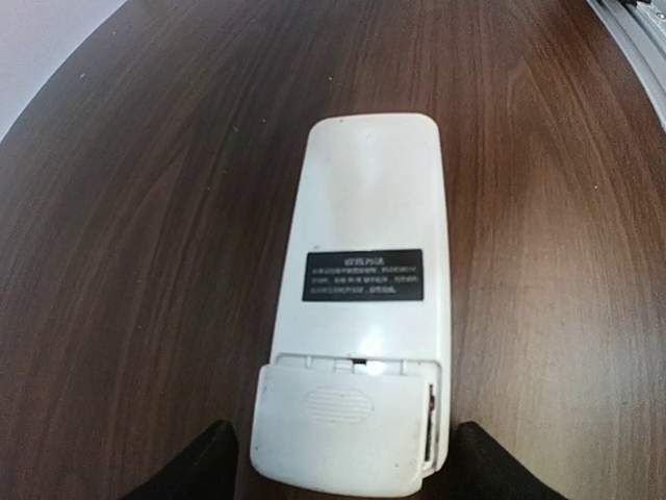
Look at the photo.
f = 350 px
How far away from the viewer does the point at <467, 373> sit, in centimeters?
~10.4 cm
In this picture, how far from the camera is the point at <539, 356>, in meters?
~0.101 m
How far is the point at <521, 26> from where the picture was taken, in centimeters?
~18.1 cm
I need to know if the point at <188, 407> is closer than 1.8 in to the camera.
No
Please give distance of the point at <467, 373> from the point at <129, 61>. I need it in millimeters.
~393 mm
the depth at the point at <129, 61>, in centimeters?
~27.5 cm
